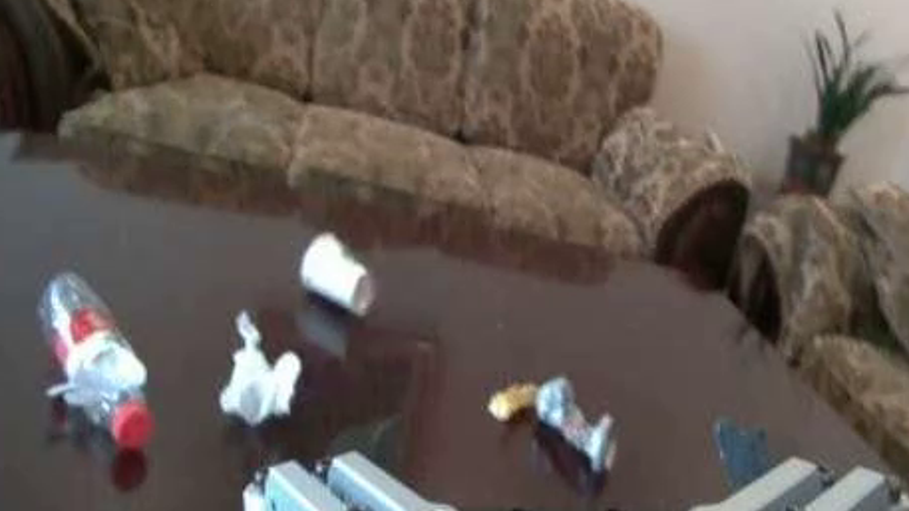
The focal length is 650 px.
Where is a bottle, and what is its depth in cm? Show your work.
Location: (104, 370)
Edge pixels: (44, 295), (138, 448)
Apparent size = sqrt((138 - 44)^2 + (448 - 295)^2) = 180 px
Actual size: about 19.3 cm
Distance = focal length * actual size / apparent size = 650 * 19.3 / 180 = 69.7 cm
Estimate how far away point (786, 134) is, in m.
3.19
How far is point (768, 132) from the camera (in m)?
3.17
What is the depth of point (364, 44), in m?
2.31
